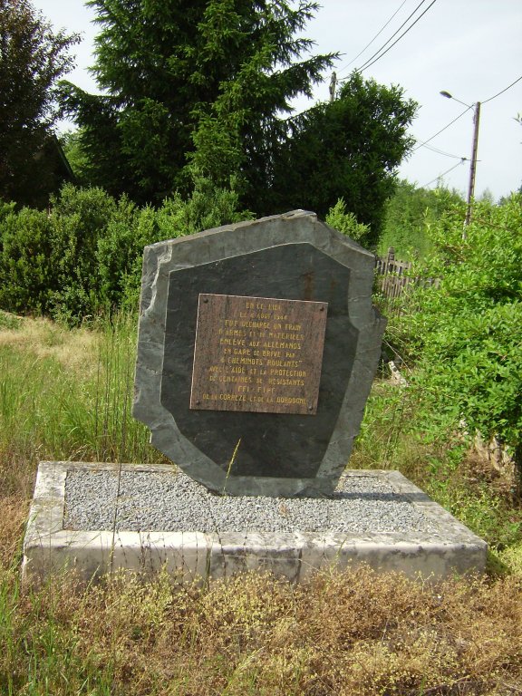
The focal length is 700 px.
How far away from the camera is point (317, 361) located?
406 centimetres

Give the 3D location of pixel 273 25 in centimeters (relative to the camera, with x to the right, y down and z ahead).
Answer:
(21, -560, 1209)

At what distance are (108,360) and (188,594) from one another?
8.75 ft

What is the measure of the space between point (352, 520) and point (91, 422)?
212cm

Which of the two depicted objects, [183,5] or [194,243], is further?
[183,5]

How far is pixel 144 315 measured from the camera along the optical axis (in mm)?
3859

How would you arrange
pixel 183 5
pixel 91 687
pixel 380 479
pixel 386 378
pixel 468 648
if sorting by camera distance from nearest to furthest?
pixel 91 687 < pixel 468 648 < pixel 380 479 < pixel 386 378 < pixel 183 5

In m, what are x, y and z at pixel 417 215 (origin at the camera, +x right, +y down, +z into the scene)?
(6.96, -5.91, 30.94)

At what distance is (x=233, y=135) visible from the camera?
1144 cm

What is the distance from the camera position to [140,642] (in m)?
2.88

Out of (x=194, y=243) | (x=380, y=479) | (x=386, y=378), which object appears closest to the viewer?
(x=194, y=243)

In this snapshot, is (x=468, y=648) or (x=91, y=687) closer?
(x=91, y=687)

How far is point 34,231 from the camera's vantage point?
10.0 meters

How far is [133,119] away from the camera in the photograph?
11.6 metres

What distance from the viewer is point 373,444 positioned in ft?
17.7

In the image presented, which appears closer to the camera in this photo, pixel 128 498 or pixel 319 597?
pixel 319 597

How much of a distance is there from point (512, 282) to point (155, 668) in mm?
3272

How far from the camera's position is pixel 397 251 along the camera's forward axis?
25688 millimetres

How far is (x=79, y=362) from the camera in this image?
6.86 metres

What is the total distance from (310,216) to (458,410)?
1471 millimetres

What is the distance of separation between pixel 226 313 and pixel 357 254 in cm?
84

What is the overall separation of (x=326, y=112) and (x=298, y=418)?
32.1 feet

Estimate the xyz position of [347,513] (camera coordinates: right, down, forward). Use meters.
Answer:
(0.50, 0.95, 3.98)
